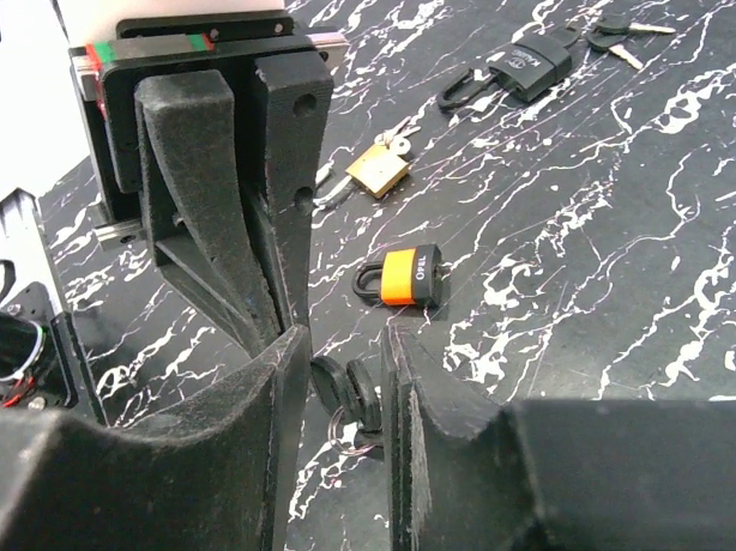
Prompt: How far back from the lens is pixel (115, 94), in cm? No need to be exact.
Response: 12 cm

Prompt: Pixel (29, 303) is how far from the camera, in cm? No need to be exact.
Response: 53 cm

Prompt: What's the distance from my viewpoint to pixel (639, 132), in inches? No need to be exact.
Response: 14 in

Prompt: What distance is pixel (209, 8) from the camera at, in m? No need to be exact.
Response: 0.13 m

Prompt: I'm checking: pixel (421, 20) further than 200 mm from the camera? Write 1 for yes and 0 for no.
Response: 1

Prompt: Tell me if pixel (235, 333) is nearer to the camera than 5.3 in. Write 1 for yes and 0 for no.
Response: 0

